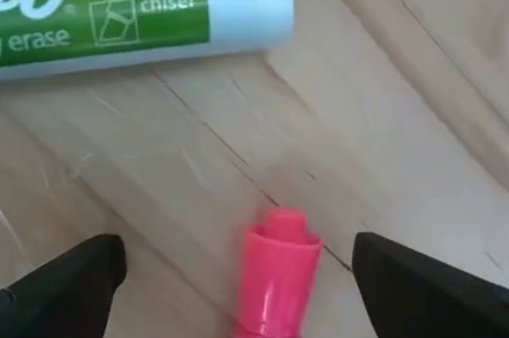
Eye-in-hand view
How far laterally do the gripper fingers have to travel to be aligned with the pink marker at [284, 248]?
0.9 cm right to line up with the pink marker at [284, 248].
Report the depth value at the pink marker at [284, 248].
It's roughly 8.9 cm from the lens.
